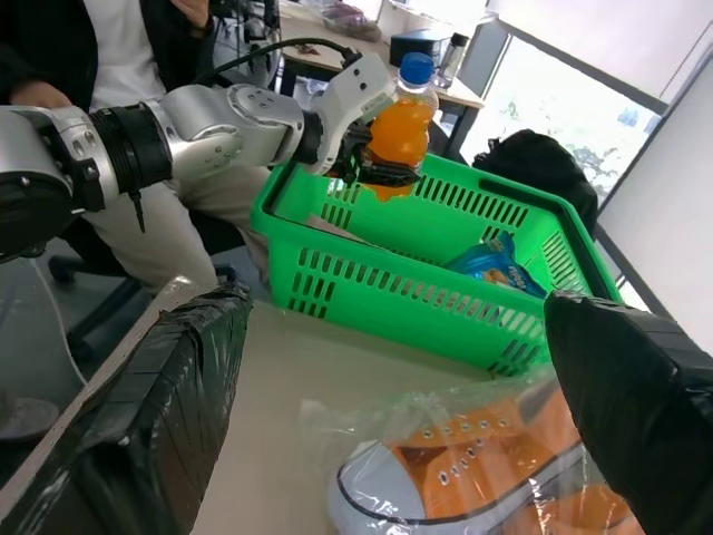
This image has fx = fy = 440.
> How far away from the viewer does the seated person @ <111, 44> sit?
It's 854 mm away.
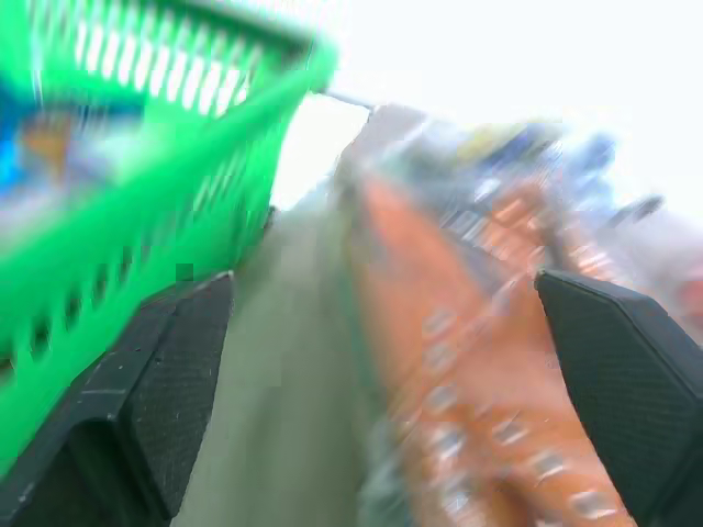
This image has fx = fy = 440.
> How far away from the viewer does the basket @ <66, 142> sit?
It's 269 mm away.
